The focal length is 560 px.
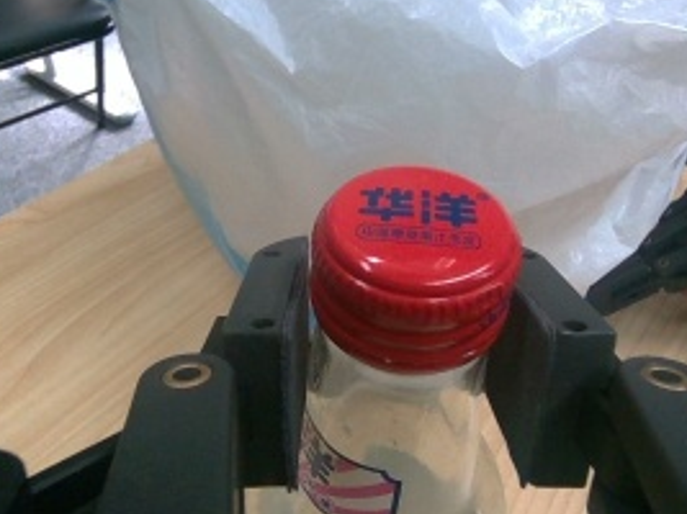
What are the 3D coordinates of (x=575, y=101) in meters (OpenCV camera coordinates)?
(0.052, -0.035, 0.127)

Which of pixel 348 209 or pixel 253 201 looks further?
pixel 253 201

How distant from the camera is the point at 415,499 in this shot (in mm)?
94

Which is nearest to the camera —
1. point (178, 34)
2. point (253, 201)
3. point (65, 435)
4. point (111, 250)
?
point (178, 34)

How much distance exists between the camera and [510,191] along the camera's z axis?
14.6 centimetres

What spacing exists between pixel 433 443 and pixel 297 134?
3.58 inches

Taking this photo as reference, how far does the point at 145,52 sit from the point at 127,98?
1607 mm

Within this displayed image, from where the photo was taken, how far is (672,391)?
6.8cm

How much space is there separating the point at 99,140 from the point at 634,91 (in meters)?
1.612

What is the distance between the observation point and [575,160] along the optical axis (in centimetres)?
14.0

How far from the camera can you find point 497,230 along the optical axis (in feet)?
0.272

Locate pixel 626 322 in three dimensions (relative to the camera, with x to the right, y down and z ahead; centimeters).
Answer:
(16.9, 3.9, 33.1)

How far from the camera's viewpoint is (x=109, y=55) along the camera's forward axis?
1832 millimetres

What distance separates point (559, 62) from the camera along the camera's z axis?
12.0cm

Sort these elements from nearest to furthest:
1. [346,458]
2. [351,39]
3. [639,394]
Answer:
1. [639,394]
2. [346,458]
3. [351,39]

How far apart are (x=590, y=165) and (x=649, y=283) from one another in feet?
0.618

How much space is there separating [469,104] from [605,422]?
0.079 m

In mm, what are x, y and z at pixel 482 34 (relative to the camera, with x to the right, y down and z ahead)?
(30, -48, 121)

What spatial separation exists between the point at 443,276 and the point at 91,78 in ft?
6.137

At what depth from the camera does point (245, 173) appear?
191mm

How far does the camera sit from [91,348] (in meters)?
0.309

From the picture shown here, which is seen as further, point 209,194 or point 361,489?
point 209,194
